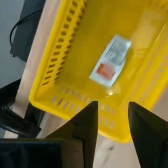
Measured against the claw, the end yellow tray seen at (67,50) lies left.
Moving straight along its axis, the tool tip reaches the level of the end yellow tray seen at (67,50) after 8.7 cm.
